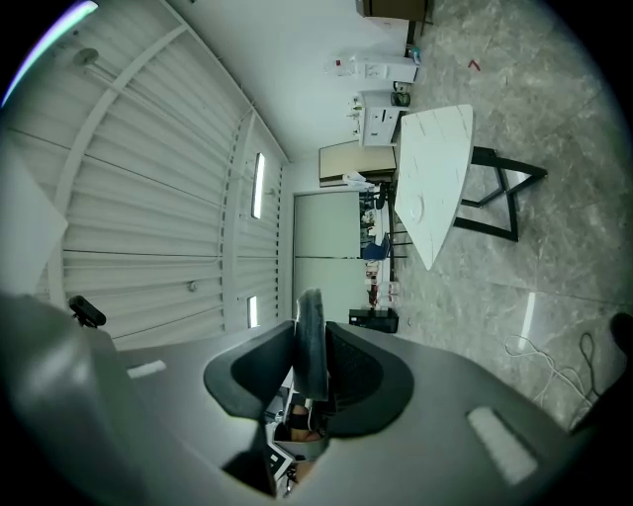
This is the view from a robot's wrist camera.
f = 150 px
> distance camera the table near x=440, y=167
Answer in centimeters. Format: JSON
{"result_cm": 48.2}
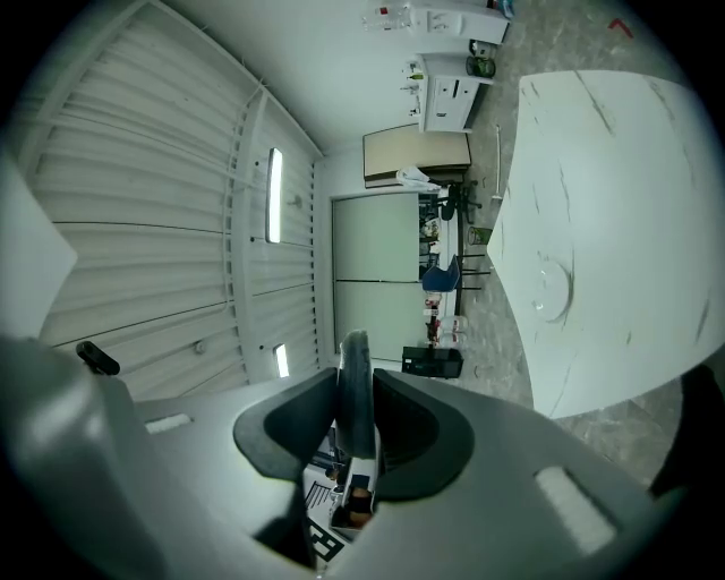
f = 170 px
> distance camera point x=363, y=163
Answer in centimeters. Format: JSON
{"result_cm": 310.8}
